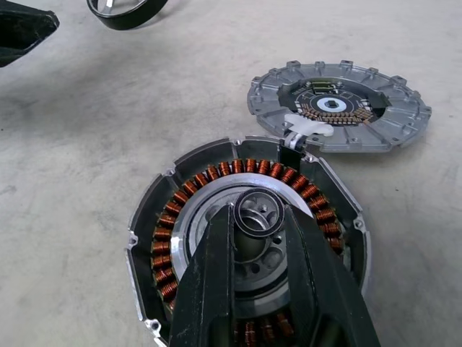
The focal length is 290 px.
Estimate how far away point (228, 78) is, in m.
0.200
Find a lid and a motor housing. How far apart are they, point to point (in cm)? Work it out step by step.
Lid: at (339, 108), depth ≈ 15.2 cm
Motor housing: at (246, 246), depth ≈ 9.7 cm
Difference in the image plane ≈ 7.9 cm
Depth difference = 15.2 - 9.7 = 5.5 cm
Distance = sqrt(difference in the image plane^2 + depth difference^2) = sqrt(7.9^2 + 5.5^2) = 9.6 cm
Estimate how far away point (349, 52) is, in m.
0.196
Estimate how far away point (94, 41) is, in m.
0.257
